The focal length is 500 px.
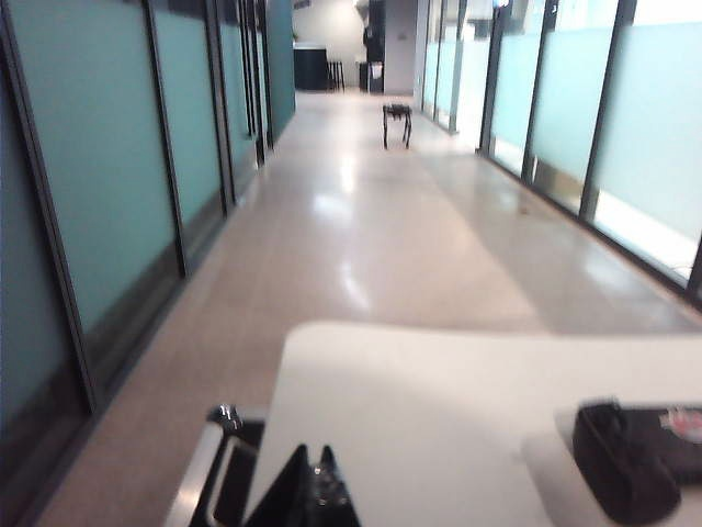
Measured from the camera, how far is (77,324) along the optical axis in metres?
1.352

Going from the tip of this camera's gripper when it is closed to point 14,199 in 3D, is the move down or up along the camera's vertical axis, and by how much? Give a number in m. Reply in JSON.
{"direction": "up", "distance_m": 0.182}

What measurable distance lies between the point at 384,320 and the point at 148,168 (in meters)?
1.113

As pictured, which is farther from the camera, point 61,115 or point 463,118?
point 463,118

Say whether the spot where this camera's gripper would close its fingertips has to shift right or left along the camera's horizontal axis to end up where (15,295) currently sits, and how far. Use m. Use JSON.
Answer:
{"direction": "left", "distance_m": 0.757}

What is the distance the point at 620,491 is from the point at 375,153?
517.5cm

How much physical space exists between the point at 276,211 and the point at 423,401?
313.2 cm

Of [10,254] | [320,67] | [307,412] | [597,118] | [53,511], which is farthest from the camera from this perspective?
[320,67]

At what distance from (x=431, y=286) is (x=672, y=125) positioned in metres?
1.425

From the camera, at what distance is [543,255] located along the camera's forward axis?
2.828 meters

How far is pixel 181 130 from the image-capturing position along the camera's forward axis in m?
2.368

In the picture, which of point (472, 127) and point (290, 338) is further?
point (472, 127)

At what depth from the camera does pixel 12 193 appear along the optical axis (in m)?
1.091

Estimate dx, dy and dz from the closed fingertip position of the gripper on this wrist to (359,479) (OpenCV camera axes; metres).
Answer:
(0.008, 0.132, 0.300)

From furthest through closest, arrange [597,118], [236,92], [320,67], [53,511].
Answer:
[320,67] → [236,92] → [597,118] → [53,511]

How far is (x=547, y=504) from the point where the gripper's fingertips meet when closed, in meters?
0.352

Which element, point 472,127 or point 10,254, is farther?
point 472,127

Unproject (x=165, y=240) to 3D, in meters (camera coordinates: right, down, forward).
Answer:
(-0.839, -0.103, 2.146)

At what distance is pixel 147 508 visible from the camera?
120.8 centimetres

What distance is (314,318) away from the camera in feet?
6.887

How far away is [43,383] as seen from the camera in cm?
122.8

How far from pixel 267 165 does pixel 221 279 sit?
2.604 m

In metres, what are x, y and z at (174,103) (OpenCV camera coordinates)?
(-0.838, -0.729, 2.264)

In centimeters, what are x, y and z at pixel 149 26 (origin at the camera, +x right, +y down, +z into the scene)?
(-80.2, -90.7, 190.7)

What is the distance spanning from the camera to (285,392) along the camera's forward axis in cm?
49.1

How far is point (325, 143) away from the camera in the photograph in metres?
5.737

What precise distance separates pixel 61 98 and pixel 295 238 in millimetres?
1770
